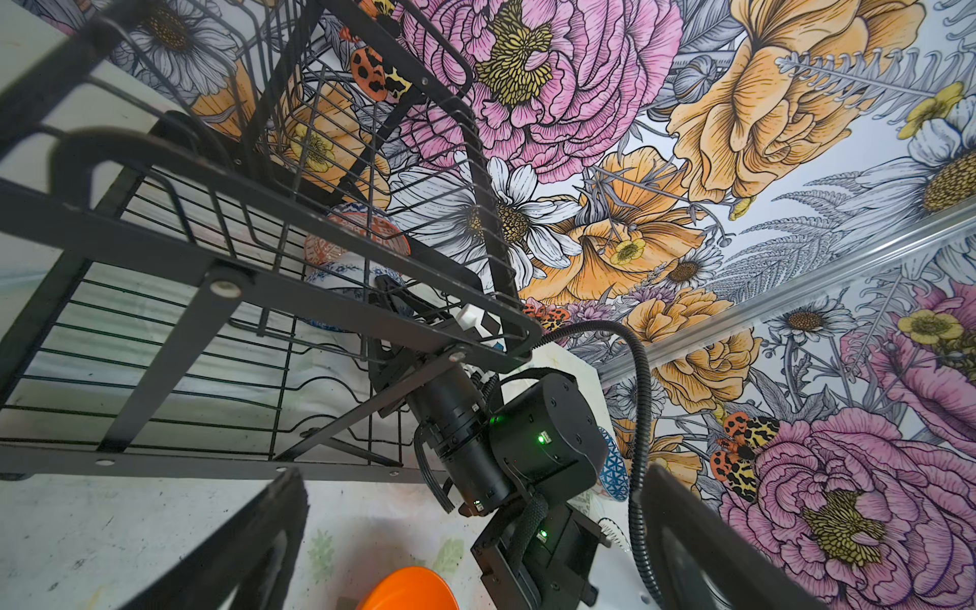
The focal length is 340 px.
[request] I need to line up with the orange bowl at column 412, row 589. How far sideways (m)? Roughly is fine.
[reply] 0.06 meters left
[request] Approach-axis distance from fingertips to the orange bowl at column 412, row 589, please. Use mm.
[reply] 90 millimeters
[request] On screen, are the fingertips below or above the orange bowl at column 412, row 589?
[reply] above
